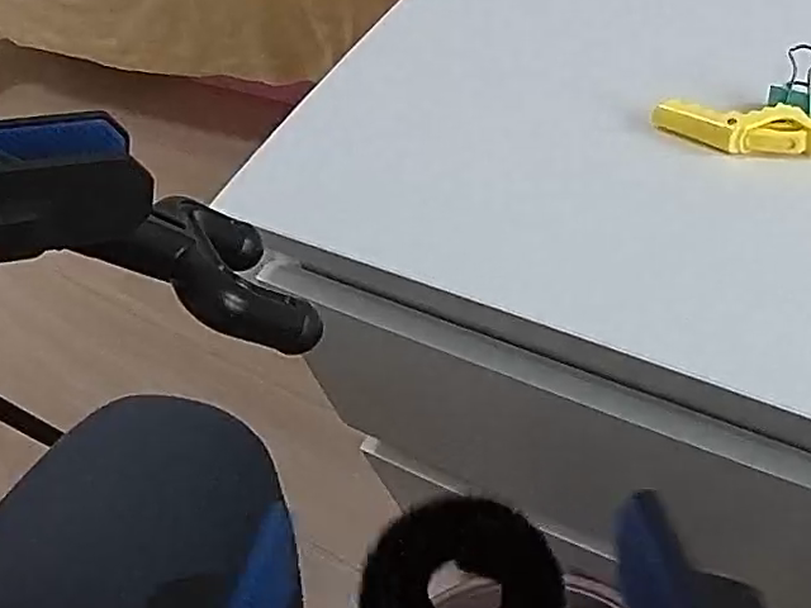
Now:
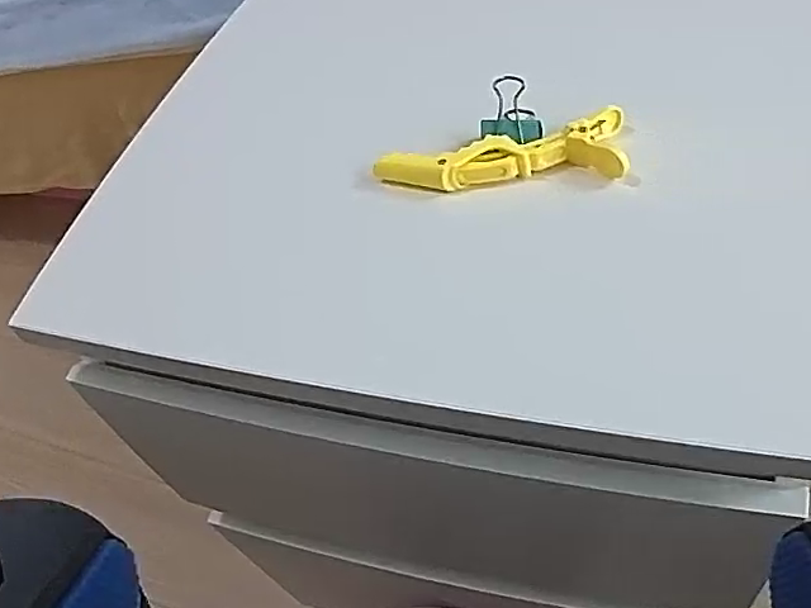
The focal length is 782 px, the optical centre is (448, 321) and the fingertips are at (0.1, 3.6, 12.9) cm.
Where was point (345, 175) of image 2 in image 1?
[617, 116]
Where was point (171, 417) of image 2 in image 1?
[364, 334]
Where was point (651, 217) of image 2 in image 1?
out of view
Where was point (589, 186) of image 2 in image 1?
out of view
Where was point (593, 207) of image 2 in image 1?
out of view
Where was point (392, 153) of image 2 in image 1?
[674, 103]
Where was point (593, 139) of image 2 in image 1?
out of view
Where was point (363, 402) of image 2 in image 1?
[588, 352]
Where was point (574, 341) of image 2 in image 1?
out of view
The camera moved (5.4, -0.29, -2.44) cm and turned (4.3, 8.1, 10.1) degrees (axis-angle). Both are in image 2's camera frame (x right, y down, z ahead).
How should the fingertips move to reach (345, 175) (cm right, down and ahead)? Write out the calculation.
In image 1: (617, 116)
Lens distortion: small
Corrected for the turn = (617, 116) rotated by (-4.3, -8.1, -10.1) degrees = (471, 164)
Parallax in x = 471 - 345 = 126 px
Pixels from centre = 471 - 448 = 23 px
Depth = (focal length * move right - pixels from centre * move ahead) / parallax = (782 * 5.4 - 23 * (-2.44)) / 126 = (4222.8 - (-56.12)) / 126 = 4278.92 / 126 = 34.0 cm
Right of the camera ≈ -4.6 cm
Down from the camera ≈ -6.5 cm
From the fingertips = (right, down, depth) - fingertips = (-4.6, -6.5, 34.0) - (0.1, 3.6, 12.9) = (-4.7, -10.1, 21.1) cm
Between the fingers? no
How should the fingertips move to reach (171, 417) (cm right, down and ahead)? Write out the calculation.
In image 1: (364, 334)
Lens distortion: too large to triangulate
Depth ≈ 34.8 cm
Right of the camera ≈ -13.0 cm
Down from the camera ≈ 4.5 cm
From the fingertips = (right, down, depth) - fingertips = (-13.0, 4.5, 34.8) - (0.1, 3.6, 12.9) = (-13.1, 0.9, 21.9) cm
Between the fingers? no
